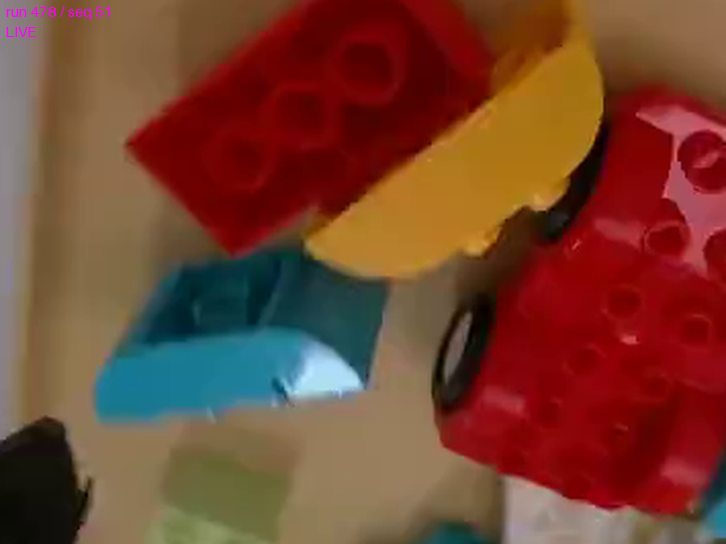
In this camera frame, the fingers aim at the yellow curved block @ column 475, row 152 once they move up.
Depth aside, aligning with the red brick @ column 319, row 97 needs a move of 1 inch left and 1 inch up.
